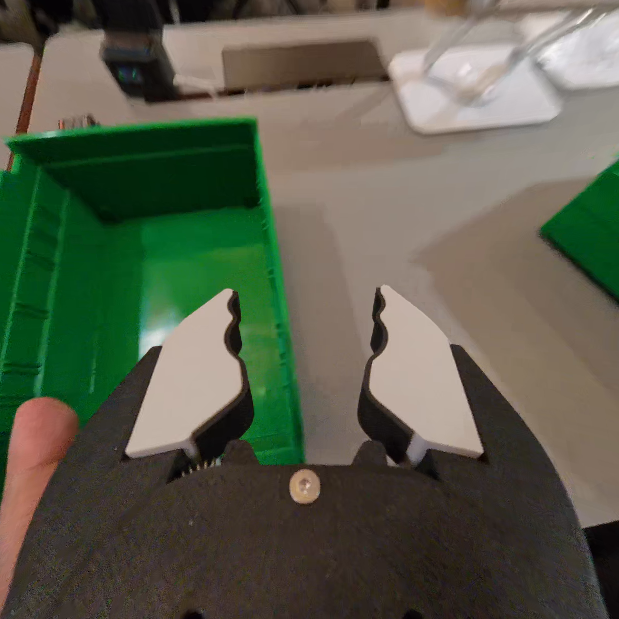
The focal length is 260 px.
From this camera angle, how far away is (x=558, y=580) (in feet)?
0.14

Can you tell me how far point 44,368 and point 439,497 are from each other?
28.9 cm

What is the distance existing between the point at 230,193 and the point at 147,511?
31.2 centimetres

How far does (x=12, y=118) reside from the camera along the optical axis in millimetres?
363

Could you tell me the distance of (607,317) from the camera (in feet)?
0.95

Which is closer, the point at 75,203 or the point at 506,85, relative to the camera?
the point at 75,203

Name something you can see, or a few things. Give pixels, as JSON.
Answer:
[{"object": "empty bin", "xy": [264, 207]}]

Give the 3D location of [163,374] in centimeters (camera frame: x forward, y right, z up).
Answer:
(7.8, -4.4, -2.0)

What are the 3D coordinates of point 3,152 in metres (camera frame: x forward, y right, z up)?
(0.346, -0.407, 0.209)

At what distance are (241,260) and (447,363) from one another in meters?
0.26

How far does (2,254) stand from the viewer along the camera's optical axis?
0.20 meters

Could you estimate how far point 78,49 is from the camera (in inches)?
16.04

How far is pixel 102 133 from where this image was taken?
22.2cm

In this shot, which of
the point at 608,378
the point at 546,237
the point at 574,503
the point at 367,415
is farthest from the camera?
the point at 546,237

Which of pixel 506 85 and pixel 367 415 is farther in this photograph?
pixel 506 85

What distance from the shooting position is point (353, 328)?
0.915ft

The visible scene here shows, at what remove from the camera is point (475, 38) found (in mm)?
440

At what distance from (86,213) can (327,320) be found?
0.936 feet
